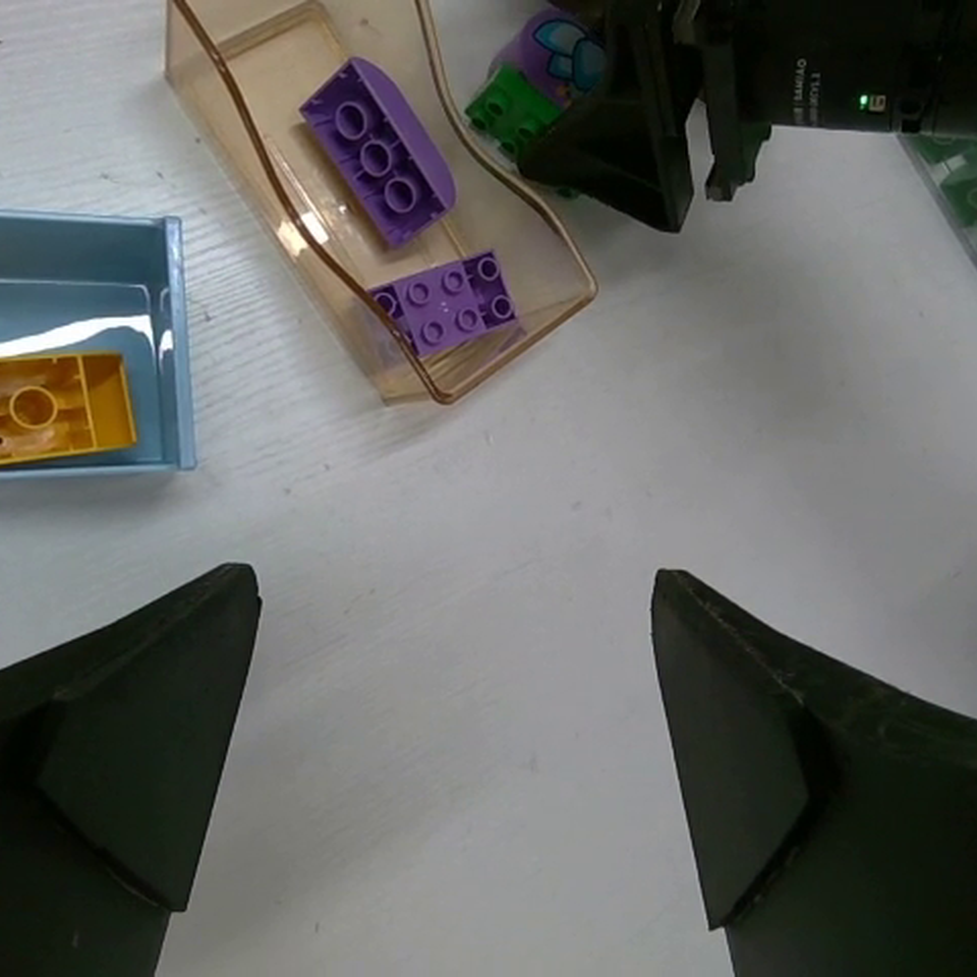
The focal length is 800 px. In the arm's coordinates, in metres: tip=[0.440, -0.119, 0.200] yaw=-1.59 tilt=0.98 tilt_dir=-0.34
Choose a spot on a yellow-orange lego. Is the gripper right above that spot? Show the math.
Yellow-orange lego: pixel (31, 408)
Spot straight below the gripper: (271, 545)
Error right in the picture ≈ -0.083 m
Error up in the picture ≈ 0.046 m
Picture right, in the arm's axes = (cos(yaw), sin(yaw)) = (cos(-1.59), sin(-1.59)) = (-0.019, -1.000)
Picture up, in the arm's axes = (-sin(yaw), cos(yaw)) = (1.000, -0.019)
Move = error right × picture right + error up × picture up = -0.083 × (-0.019, -1.000) + 0.046 × (1.000, -0.019) = (0.048, 0.082) m
Target = tip + move = (0.440, -0.119) + (0.048, 0.082) = (0.488, -0.037) m
Distance to move = √(0.048² + 0.082²) = 0.095 m
Lined up (within 0.02 m)? 0.095 ≥ 0.02, so no
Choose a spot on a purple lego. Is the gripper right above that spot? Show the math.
Purple lego: pixel (361, 117)
Spot straight below the gripper: (271, 545)
Error right in the picture ≈ 0.027 m
Error up in the picture ≈ 0.168 m
Picture right, in the arm's axes = (cos(yaw), sin(yaw)) = (cos(-1.59), sin(-1.59)) = (-0.019, -1.000)
Picture up, in the arm's axes = (-sin(yaw), cos(yaw)) = (1.000, -0.019)
Move = error right × picture right + error up × picture up = 0.027 × (-0.019, -1.000) + 0.168 × (1.000, -0.019) = (0.167, -0.030) m
Target = tip + move = (0.440, -0.119) + (0.167, -0.030) = (0.607, -0.149) m
Distance to move = √(0.167² + (-0.030)²) = 0.170 m
Lined up (within 0.02 m)? 0.170 ≥ 0.02, so no
